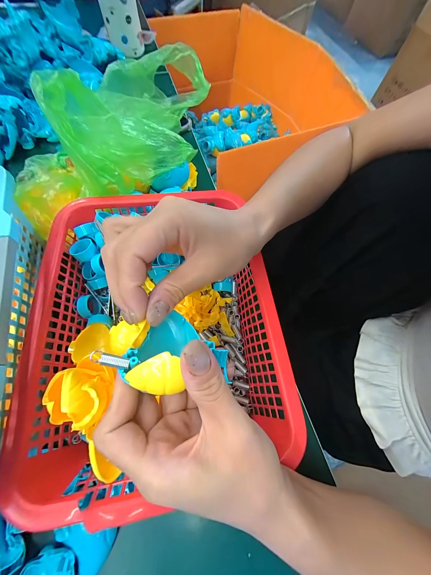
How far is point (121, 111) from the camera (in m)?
0.216
